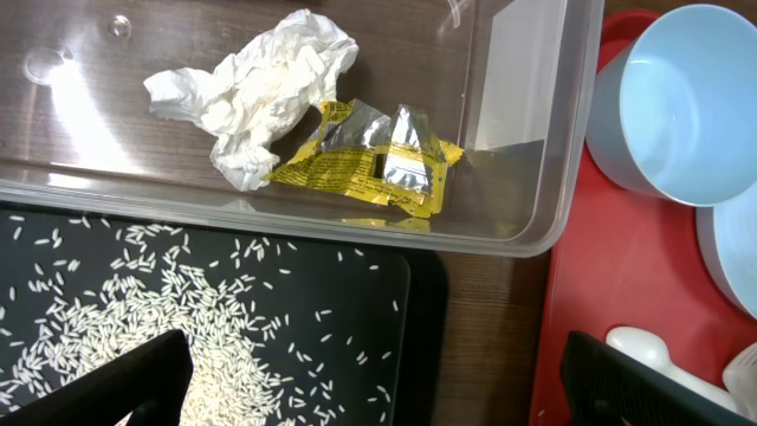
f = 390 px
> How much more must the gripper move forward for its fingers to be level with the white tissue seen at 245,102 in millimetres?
126
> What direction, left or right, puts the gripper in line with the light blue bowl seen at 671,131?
right
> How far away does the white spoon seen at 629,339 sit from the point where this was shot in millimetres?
269
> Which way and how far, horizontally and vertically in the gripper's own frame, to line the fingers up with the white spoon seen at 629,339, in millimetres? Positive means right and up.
177, -125
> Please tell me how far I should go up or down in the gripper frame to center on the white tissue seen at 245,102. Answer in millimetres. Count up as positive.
38
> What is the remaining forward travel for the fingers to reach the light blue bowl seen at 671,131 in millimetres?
204
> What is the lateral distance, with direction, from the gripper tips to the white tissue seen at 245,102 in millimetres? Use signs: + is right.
-66
